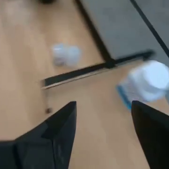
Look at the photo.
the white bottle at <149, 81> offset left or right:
6 centimeters to the right.
